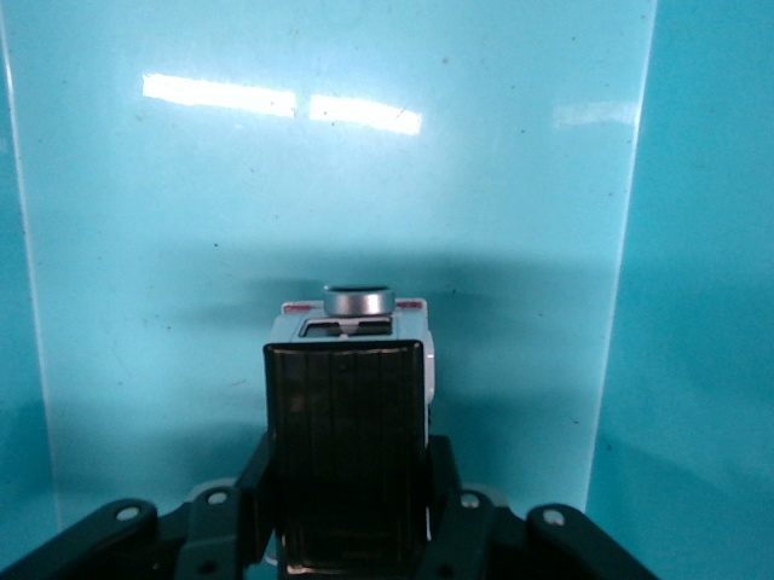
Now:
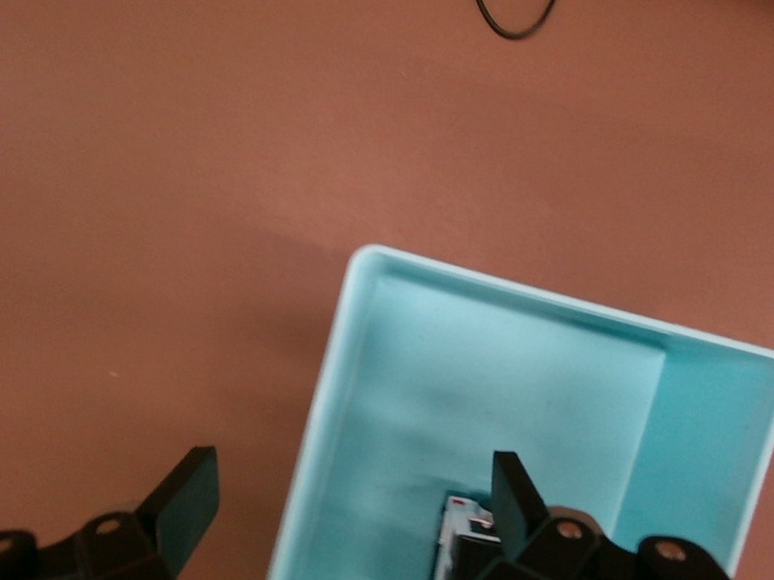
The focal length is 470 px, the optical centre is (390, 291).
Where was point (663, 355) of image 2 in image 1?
out of view
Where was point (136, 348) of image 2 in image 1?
out of view
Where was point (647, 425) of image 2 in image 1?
[653, 92]
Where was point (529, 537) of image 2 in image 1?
on the gripper
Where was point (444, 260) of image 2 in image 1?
out of view
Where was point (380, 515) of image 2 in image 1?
[183, 387]
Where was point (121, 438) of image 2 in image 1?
out of view
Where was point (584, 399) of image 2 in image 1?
[523, 65]
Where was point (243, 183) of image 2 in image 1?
out of view
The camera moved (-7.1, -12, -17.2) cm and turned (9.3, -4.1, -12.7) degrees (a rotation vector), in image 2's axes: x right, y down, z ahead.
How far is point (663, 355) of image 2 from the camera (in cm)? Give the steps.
Same point in image 1: out of view, so can't triangulate
Depth ~ 34.3 cm
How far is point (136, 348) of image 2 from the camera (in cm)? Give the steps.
Same point in image 1: out of view, so can't triangulate
Depth ~ 36.0 cm
